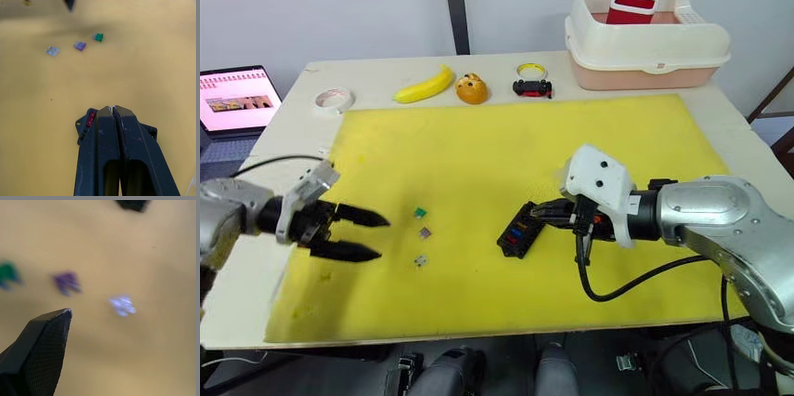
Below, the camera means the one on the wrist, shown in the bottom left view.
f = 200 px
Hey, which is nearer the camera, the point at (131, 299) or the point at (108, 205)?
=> the point at (131, 299)
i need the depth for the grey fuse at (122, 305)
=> about 17.5 centimeters
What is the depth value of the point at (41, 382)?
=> about 6.8 centimeters
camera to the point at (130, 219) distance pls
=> about 24.7 centimeters
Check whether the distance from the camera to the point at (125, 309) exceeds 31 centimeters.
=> no
